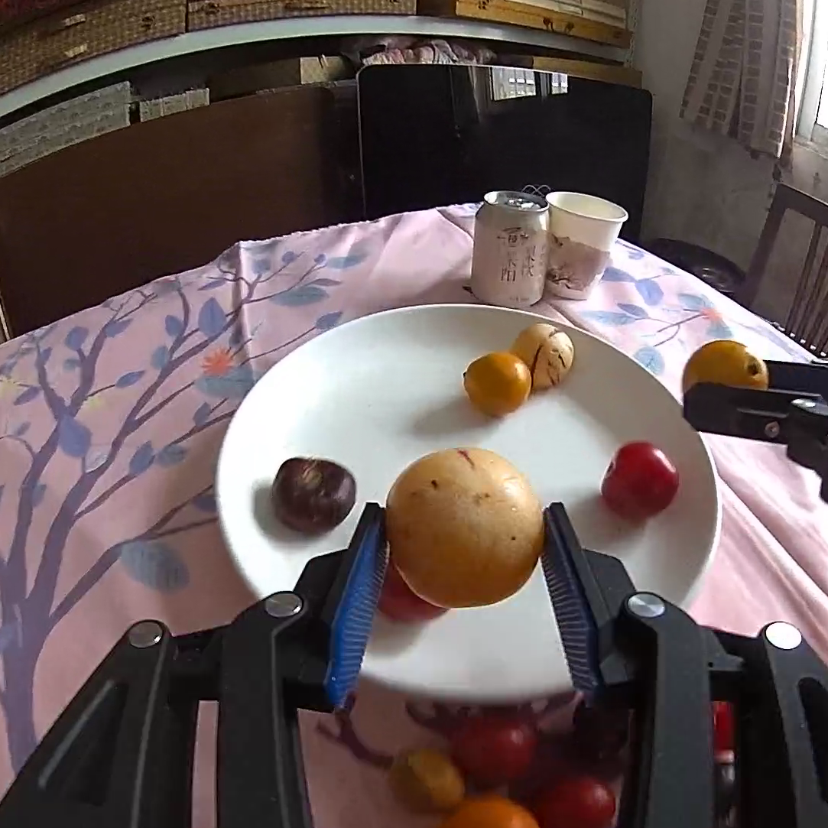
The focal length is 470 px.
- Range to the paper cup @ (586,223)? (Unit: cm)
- Looks like 36 centimeters.
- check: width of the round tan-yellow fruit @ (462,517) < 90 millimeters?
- Yep.
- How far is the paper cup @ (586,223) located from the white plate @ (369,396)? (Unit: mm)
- Somewhere around 227 millimeters.
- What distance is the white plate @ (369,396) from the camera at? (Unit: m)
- Somewhere near 0.29 meters.
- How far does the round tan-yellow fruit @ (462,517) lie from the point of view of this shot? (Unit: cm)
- The round tan-yellow fruit @ (462,517) sits about 10 centimeters away.
